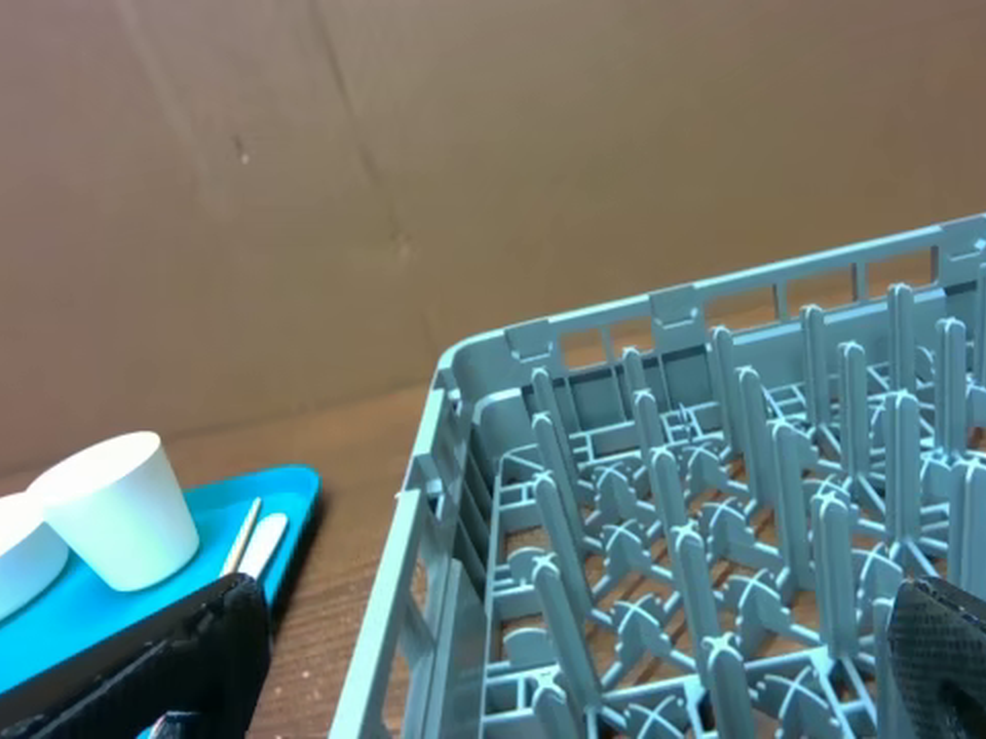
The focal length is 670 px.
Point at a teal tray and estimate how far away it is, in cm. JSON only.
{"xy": [81, 612], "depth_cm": 42.7}
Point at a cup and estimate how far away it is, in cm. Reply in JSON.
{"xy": [107, 493], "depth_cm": 39.3}
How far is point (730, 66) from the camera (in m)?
0.534
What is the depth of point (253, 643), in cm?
9.1
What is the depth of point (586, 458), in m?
0.439
